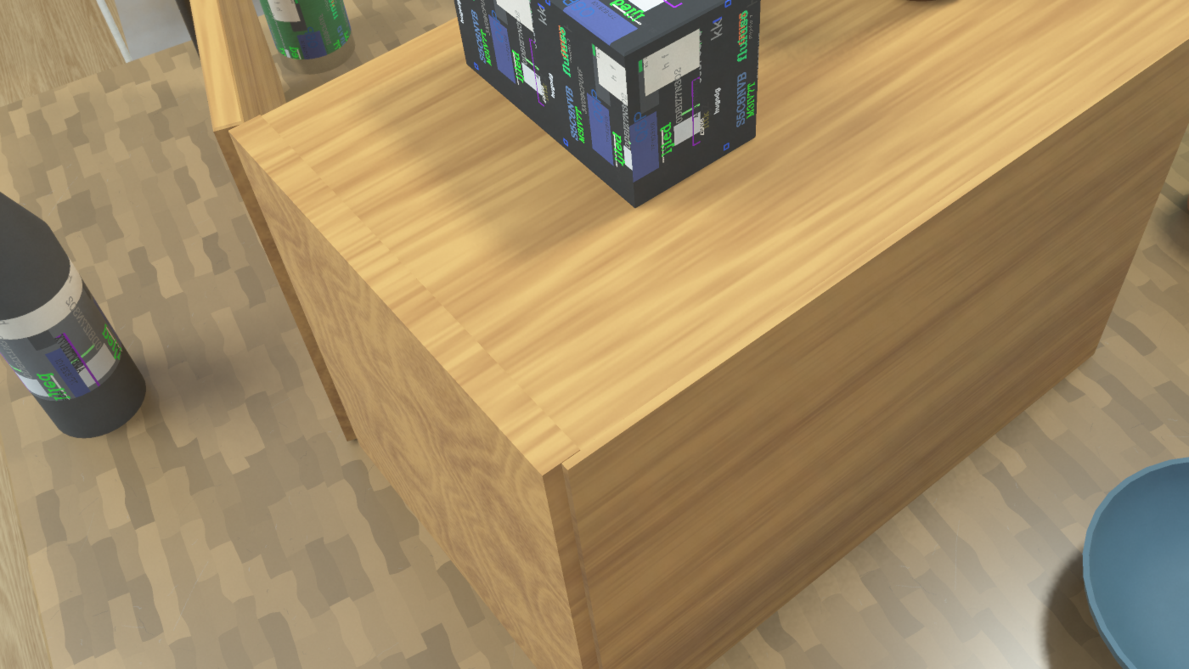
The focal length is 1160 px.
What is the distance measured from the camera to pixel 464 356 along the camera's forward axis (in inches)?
16.53

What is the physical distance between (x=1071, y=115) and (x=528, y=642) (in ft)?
1.158

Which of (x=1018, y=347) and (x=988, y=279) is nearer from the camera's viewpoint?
(x=988, y=279)

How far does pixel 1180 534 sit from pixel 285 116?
503mm

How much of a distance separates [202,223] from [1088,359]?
2.002 ft

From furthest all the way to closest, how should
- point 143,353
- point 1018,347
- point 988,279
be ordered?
1. point 143,353
2. point 1018,347
3. point 988,279

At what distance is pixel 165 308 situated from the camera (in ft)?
2.596

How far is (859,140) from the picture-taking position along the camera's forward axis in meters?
0.477

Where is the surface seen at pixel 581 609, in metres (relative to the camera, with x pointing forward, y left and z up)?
(0.467, 0.005, -0.111)

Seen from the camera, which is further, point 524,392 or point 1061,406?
point 1061,406

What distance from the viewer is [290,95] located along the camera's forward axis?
3.052 feet

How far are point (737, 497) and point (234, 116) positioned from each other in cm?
28.0

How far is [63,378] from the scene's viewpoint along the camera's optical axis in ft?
2.233

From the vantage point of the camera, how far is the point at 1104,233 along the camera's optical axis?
1.919 feet

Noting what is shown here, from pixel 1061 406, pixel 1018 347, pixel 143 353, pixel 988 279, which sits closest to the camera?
pixel 988 279

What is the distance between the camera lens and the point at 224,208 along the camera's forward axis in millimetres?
851

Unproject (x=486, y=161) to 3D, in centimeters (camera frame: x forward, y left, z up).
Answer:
(48.7, 4.6, 7.3)

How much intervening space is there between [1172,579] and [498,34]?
0.443m

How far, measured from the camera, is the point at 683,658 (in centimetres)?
56.7

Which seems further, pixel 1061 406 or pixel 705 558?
pixel 1061 406

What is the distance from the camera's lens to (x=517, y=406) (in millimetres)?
404

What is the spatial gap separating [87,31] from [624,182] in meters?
2.032

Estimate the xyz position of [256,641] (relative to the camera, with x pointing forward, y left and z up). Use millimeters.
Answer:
(628, 183, -167)
